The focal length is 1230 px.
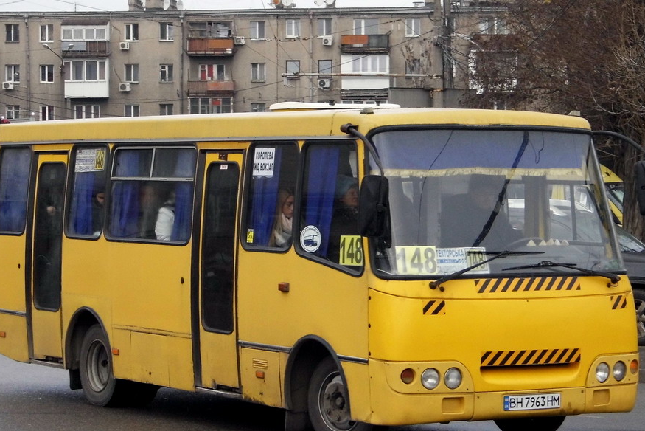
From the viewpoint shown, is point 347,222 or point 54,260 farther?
point 54,260

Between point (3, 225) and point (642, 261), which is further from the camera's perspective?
point (642, 261)

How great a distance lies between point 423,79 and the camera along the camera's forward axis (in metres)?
54.0

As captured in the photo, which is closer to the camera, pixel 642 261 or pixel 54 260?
pixel 54 260

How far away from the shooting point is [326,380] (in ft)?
28.6

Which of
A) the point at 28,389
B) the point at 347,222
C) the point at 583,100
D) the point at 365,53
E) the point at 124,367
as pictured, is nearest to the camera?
the point at 347,222

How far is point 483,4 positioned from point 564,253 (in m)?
21.4

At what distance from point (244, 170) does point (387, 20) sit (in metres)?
67.3

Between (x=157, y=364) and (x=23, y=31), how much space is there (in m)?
72.2

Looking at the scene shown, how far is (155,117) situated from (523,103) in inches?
662

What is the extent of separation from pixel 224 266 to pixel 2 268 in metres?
3.82

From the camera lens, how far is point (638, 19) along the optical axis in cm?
2041

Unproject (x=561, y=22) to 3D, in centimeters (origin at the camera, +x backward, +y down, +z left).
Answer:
(-2315, -363, -449)

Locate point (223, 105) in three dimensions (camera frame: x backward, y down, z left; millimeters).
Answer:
(-77490, -6902, 6228)

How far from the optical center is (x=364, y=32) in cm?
7598

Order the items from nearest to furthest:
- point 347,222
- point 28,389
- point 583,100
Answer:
point 347,222 < point 28,389 < point 583,100

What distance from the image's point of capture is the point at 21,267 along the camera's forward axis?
12243 millimetres

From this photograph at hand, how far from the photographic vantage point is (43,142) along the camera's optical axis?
1218 centimetres

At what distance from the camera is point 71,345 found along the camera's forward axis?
11.6 metres

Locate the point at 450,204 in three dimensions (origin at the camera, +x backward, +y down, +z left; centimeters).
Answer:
(-822, -7, -85)

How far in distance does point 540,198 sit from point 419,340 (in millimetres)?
1458

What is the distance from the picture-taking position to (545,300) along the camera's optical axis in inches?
320

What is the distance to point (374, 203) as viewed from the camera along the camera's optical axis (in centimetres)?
768
